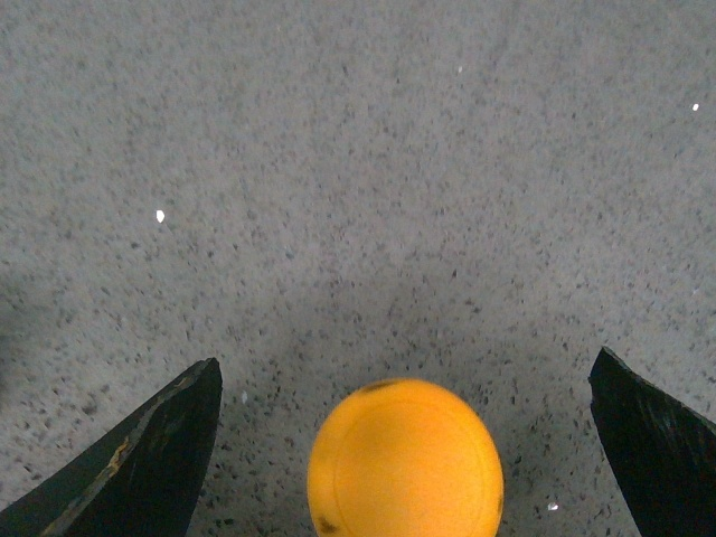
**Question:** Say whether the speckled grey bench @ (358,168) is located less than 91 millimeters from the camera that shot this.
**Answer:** No.

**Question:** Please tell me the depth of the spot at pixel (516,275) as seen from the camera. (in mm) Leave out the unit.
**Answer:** 192

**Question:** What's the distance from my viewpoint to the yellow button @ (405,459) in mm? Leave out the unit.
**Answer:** 80

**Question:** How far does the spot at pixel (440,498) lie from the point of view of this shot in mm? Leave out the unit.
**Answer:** 77

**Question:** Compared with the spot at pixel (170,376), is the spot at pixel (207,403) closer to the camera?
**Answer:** Yes.

